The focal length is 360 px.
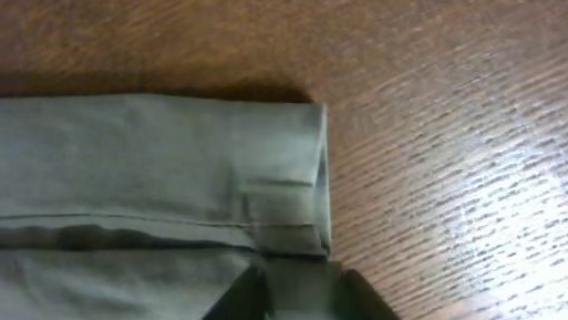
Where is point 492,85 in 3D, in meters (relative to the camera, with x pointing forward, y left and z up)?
(0.092, -0.056, 0.020)

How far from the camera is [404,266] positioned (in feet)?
0.353

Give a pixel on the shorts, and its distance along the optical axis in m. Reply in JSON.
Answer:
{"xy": [115, 166], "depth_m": 0.097}

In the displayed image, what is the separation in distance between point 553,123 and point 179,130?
0.100 m

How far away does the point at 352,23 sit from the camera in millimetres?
90

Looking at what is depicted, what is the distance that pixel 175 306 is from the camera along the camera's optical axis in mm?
102

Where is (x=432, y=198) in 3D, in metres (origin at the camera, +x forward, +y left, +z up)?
(0.101, -0.043, -0.011)

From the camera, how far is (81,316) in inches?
4.14

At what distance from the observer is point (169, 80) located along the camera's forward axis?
0.096 meters

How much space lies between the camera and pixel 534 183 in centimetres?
9.9

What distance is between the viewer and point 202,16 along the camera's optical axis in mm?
92

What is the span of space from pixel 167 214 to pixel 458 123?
3.26 inches

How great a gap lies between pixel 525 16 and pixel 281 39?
0.063 metres

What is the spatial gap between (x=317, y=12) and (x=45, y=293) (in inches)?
4.21

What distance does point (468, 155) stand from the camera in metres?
0.097
